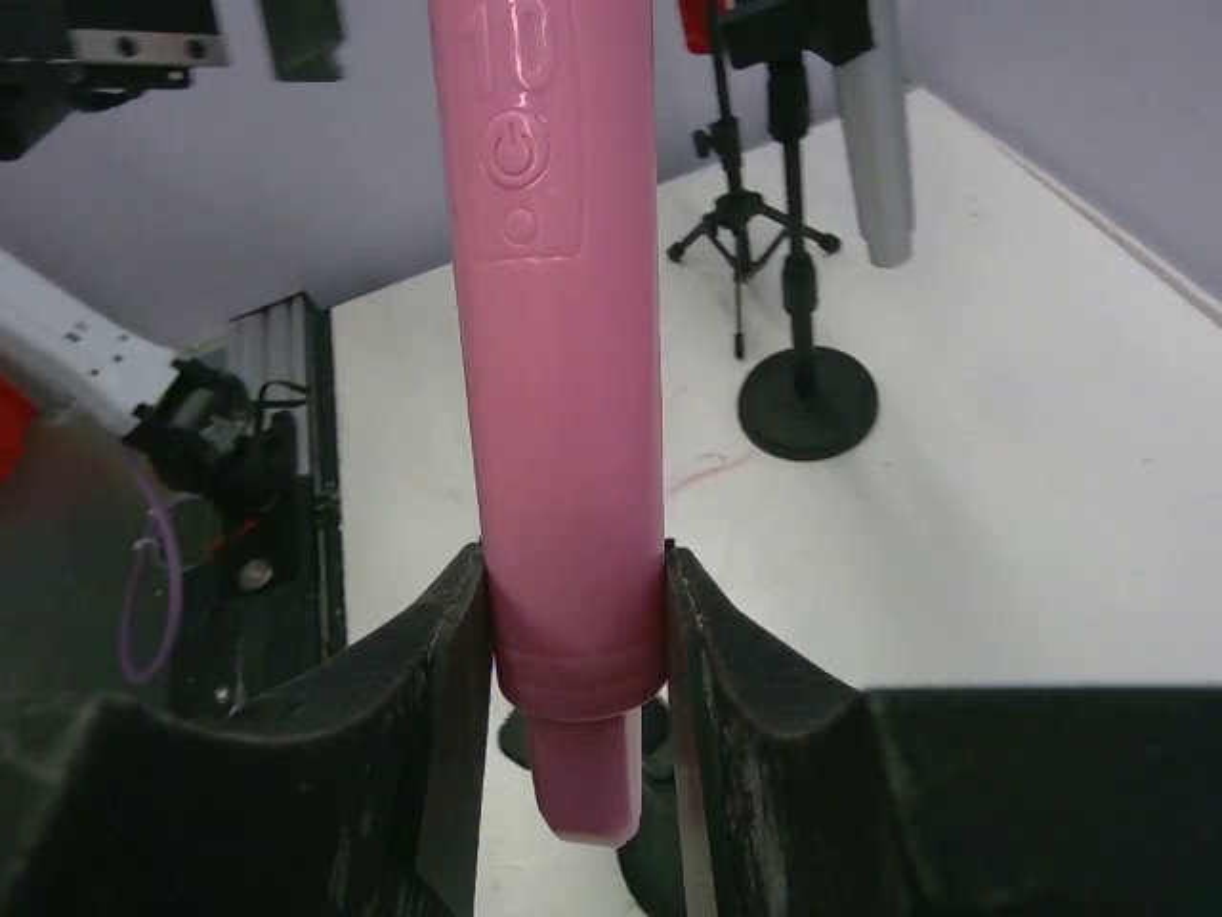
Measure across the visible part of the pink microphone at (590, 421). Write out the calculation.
Actual size ≈ 3.0 cm
Edges: (472, 424), (659, 420)
Size in the image = √((659 - 472)² + (424 - 420)²) = 187 px
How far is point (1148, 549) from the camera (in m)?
0.474
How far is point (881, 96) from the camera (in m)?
0.369
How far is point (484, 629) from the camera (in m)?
0.123
